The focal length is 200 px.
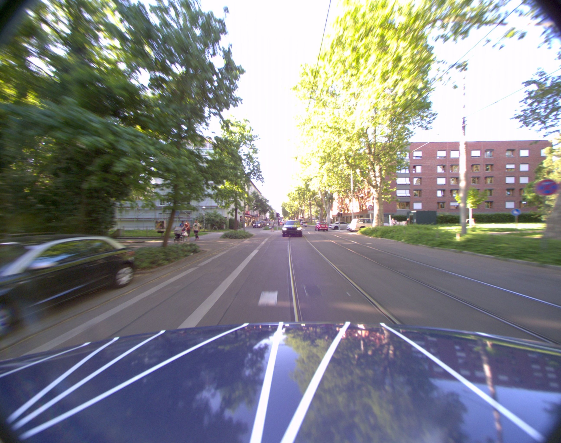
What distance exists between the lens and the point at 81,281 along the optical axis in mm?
4009

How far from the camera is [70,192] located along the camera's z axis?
9.76m

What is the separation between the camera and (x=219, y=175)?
9.97 meters

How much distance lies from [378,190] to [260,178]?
1322 cm

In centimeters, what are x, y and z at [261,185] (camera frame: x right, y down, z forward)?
(-220, -418, 2140)

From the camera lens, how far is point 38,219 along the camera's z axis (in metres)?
9.23

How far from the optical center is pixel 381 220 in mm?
22295

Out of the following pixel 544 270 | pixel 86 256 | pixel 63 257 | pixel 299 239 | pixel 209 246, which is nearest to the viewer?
pixel 63 257

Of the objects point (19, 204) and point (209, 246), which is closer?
point (19, 204)

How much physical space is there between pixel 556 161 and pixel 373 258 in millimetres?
42353

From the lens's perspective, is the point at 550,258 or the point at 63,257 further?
the point at 550,258

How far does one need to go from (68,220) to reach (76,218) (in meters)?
0.55

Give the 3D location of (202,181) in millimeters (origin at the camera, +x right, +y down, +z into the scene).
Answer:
(-3992, -2113, 9922)

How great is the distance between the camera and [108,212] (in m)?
11.2

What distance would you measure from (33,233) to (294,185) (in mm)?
68875

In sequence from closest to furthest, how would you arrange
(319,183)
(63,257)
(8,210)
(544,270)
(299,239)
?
1. (63,257)
2. (544,270)
3. (8,210)
4. (299,239)
5. (319,183)

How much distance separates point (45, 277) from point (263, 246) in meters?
10.7

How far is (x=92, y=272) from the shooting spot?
13.9 feet

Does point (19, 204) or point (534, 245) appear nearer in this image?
point (534, 245)

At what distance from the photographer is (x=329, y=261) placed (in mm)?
8097

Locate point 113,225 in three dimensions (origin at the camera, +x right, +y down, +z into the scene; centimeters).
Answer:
(-1002, 8, 1177)

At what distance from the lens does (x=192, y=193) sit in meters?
8.93

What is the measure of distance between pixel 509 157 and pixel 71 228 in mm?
78363
